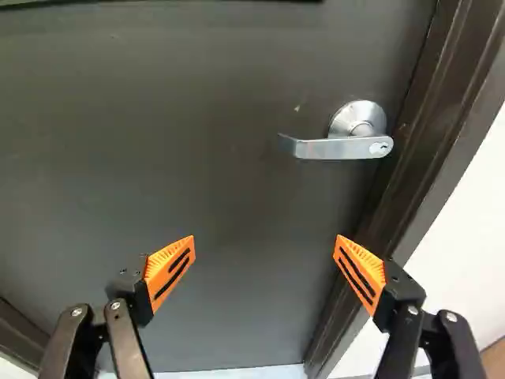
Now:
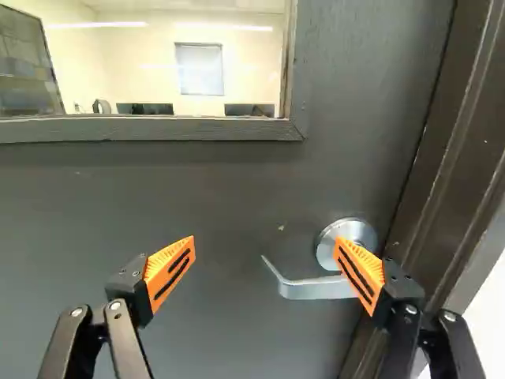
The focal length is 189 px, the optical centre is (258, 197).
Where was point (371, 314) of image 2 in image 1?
on the gripper
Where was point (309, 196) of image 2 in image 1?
[325, 70]
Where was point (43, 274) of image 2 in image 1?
[82, 152]
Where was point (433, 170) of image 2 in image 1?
[445, 35]
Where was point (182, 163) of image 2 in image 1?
[206, 25]
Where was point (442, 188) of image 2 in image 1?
[451, 50]
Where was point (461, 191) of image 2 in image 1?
[467, 47]
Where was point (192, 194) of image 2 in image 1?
[215, 64]
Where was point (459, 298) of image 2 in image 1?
[457, 159]
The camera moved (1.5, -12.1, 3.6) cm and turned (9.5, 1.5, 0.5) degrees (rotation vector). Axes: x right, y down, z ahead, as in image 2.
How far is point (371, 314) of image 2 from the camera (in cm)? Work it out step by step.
Same point in image 1: it moves with the camera, so can't triangulate
Depth by eye ~ 12.4 cm
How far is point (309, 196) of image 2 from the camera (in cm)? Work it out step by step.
Same point in image 1: (325, 70)
Lens distortion: small
Corrected for the turn = (325, 70) rotated by (-9.5, -1.5, -0.5) degrees = (313, 112)
Shift in y = 112 - 196 = -84 px
Pixels from centre = 112 - 197 = -85 px
Depth = (focal length * move down - pixels from centre * move ahead) / shift = (189 * (-12.1) - (-85) * 3.6) / (-84) = (-2286.9 - (-306)) / (-84) = -1980.9 / (-84) = 23.6 cm
